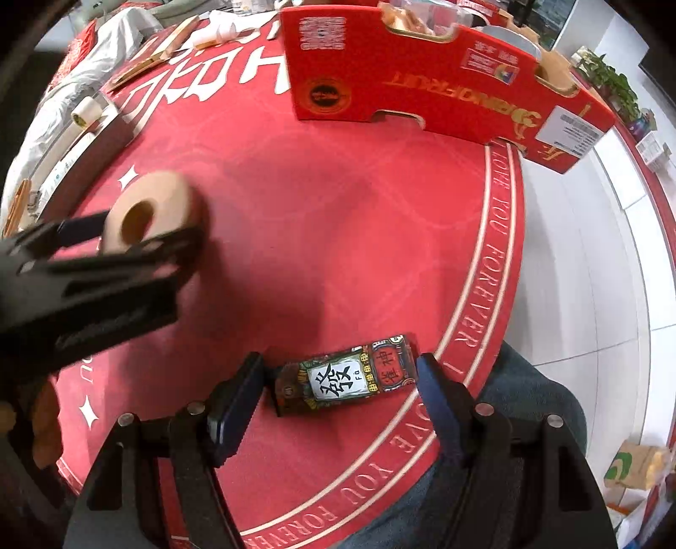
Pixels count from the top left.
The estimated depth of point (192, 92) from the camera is 17.7 cm.
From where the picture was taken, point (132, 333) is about 7.4 cm away.
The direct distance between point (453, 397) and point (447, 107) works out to 16.9 cm.
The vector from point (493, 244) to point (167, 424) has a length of 18.2 cm.
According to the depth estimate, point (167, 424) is 6.4 cm from the camera.
